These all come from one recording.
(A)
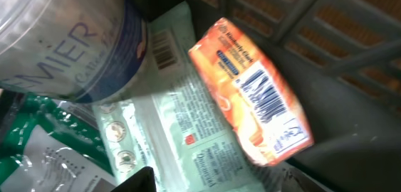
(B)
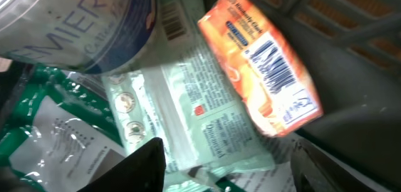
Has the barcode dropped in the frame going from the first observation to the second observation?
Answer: No.
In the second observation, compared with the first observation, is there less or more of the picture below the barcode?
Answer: More.
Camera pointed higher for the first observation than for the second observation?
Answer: Yes.
